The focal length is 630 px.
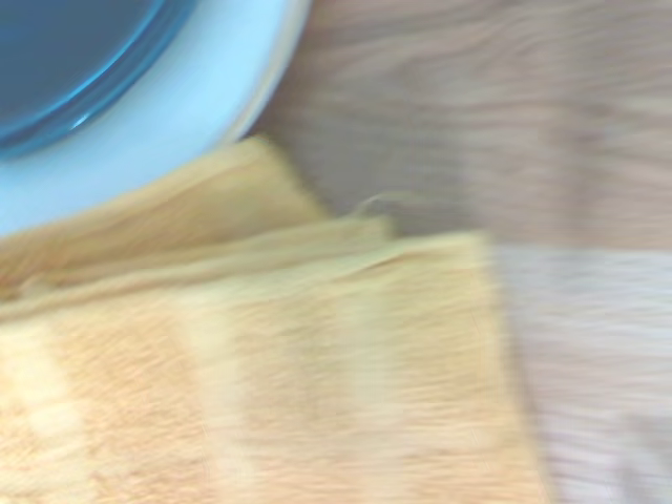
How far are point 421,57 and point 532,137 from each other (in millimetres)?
46

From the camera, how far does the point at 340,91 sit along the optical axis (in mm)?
217

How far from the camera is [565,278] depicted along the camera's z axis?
0.655 ft

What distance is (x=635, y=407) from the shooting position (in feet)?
0.648

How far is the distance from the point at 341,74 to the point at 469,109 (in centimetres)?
4.6

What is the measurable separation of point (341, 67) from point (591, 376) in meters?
0.131

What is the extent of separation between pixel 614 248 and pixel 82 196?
181 millimetres

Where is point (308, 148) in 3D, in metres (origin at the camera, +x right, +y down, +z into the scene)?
(-0.013, -0.037, 0.217)

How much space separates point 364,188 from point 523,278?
60 mm

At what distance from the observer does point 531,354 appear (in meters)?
0.202

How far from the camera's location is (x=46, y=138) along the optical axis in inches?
9.00

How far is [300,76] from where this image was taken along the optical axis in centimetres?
22.0

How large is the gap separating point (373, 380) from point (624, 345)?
0.079 meters

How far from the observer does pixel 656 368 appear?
19.6 centimetres

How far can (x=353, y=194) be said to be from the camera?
0.213 meters

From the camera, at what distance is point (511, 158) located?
20.6 centimetres

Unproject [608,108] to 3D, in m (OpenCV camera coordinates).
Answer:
(0.084, -0.047, 0.203)

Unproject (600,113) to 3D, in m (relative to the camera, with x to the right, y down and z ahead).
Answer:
(0.082, -0.045, 0.203)
